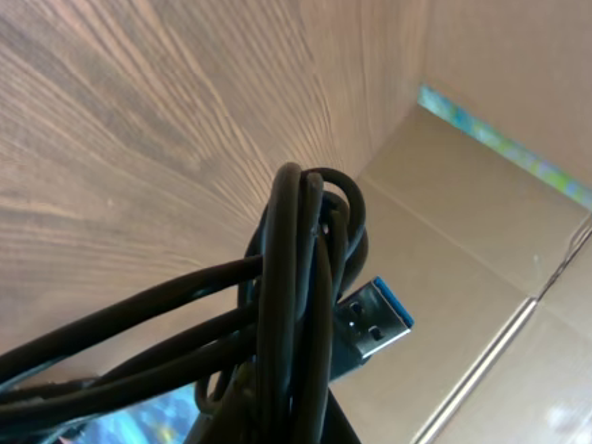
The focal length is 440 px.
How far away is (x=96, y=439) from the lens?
3.270ft

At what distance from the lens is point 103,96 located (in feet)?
1.04

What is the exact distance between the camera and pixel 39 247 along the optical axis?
354 mm

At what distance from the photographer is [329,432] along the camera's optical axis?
2.51 inches

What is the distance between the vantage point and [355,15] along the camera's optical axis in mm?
534

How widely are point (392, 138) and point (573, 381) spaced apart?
0.60 meters

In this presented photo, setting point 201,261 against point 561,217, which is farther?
point 561,217

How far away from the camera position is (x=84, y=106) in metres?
0.31

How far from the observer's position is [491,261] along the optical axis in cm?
89.3

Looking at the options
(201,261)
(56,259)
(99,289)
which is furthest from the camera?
(201,261)

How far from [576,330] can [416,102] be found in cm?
56.3

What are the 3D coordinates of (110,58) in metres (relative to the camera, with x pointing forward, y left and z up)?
(0.301, 0.127, 0.112)

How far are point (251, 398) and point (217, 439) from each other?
0.041ft

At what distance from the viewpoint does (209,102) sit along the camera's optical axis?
1.366ft

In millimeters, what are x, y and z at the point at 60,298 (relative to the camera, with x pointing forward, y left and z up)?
(415, 226, -73)

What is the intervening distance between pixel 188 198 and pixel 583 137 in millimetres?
653

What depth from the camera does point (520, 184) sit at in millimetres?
912

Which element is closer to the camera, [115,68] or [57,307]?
[115,68]

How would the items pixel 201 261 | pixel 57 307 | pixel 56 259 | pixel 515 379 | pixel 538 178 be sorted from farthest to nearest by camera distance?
1. pixel 538 178
2. pixel 515 379
3. pixel 201 261
4. pixel 57 307
5. pixel 56 259

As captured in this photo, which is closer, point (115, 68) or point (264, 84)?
point (115, 68)

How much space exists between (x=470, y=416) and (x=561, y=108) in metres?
0.58

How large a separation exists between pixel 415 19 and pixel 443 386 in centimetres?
66.8

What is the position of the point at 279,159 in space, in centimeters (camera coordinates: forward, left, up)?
(61.5, 2.3, 8.7)
